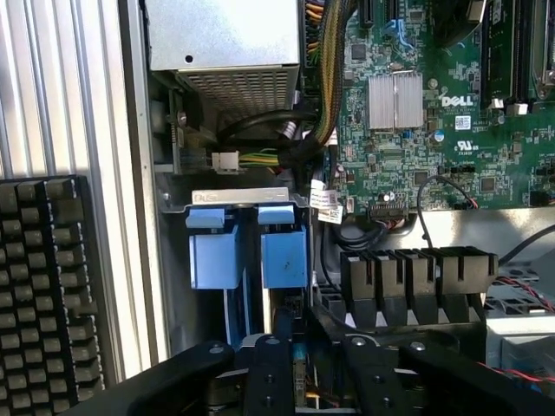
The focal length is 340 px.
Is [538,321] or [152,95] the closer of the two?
[152,95]

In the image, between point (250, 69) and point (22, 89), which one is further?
point (22, 89)

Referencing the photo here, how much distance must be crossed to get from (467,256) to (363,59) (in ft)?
0.577

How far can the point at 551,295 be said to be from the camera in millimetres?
252

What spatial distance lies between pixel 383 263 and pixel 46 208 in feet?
0.907

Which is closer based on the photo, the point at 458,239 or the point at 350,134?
the point at 350,134

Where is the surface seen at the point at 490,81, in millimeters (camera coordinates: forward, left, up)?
(276, -174, 106)

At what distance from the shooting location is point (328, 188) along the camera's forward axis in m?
0.240

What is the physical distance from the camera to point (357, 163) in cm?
29.3

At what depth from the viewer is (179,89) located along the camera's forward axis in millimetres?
169

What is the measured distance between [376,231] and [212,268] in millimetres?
178

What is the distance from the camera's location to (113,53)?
30.5cm

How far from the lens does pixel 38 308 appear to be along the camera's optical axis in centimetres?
29.2

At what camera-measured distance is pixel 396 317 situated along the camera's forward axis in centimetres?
22.4

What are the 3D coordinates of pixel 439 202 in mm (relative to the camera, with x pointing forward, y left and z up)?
(296, -141, 8)

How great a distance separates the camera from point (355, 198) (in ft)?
0.972

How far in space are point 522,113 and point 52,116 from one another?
1.330 feet

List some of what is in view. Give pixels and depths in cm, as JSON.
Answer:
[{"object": "bright blue plastic-framed metal disk", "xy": [284, 256], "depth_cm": 16.1}]
